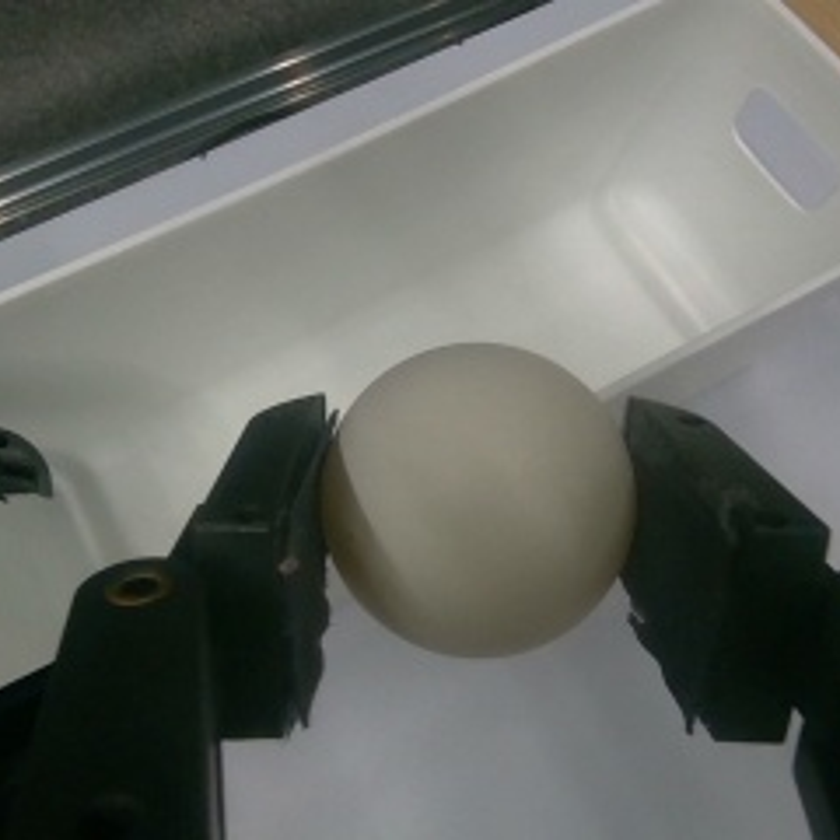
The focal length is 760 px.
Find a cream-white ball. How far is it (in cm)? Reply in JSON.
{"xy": [477, 484], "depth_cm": 8.9}
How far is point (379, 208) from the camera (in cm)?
23.3
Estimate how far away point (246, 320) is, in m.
0.246
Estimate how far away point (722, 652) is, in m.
0.076
